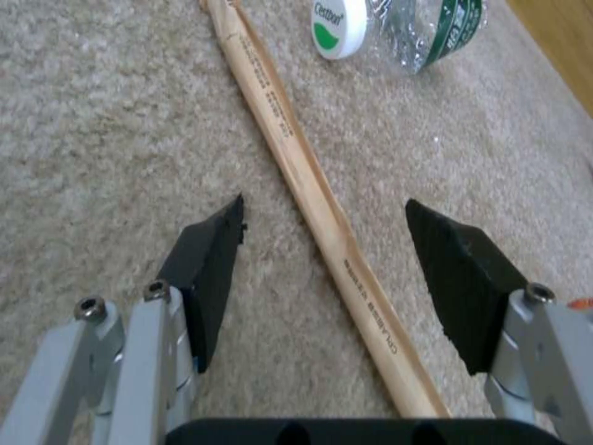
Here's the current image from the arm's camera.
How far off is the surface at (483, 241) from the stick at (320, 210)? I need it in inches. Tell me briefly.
About 2.7 inches.
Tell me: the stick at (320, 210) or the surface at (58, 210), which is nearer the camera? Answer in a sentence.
The surface at (58, 210) is closest.
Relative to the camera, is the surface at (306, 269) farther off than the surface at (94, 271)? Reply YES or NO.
YES
